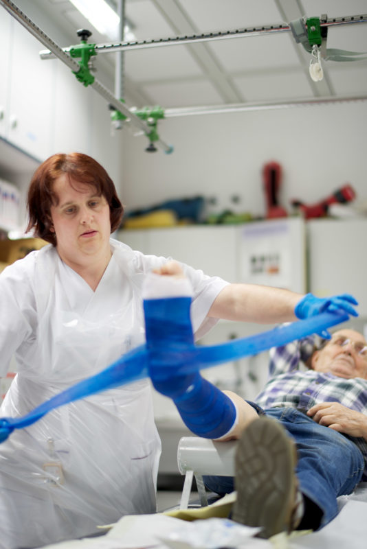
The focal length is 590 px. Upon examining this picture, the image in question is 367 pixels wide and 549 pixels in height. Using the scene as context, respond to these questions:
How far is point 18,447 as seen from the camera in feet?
4.66

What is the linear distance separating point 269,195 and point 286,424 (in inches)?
107

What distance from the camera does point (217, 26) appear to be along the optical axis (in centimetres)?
311

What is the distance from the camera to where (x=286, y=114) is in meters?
4.25

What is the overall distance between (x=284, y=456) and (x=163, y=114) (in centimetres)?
161

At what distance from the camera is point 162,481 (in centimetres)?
364

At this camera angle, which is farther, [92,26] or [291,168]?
[291,168]

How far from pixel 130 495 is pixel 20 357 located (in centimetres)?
43

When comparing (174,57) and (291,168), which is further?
(291,168)

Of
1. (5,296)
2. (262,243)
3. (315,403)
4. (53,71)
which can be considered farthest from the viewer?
(262,243)

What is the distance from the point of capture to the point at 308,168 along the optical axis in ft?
13.7

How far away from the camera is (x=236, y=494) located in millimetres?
1007

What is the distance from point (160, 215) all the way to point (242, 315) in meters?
2.82

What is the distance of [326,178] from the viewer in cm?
413

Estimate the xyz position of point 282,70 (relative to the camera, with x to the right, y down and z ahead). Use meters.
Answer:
(0.61, -1.26, 3.66)

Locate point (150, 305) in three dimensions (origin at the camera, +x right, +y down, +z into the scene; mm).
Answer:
(-56, 52, 995)

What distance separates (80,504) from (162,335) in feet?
2.05

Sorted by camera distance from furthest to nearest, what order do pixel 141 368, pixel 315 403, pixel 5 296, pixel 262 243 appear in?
pixel 262 243, pixel 315 403, pixel 5 296, pixel 141 368

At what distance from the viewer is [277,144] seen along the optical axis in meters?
4.27

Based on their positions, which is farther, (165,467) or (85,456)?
(165,467)

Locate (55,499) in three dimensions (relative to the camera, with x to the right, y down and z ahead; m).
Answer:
(-0.30, 0.54, 1.41)

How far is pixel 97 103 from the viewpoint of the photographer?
3.67m

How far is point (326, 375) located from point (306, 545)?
1.09 meters
